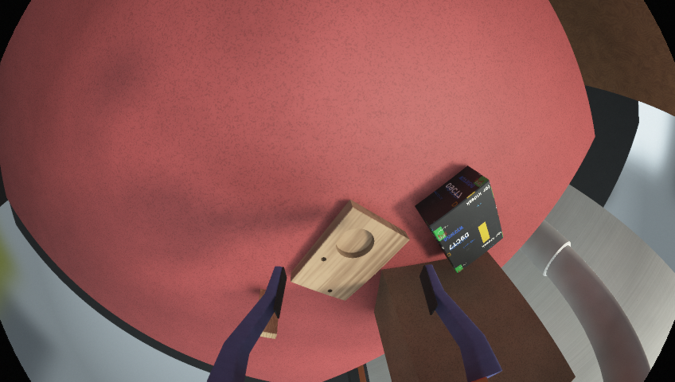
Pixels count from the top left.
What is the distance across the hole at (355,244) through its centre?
3.4cm
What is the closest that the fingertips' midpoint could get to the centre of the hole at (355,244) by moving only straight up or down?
2.7cm
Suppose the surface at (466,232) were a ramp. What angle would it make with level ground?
0 degrees
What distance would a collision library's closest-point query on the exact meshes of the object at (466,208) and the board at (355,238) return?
2.1cm
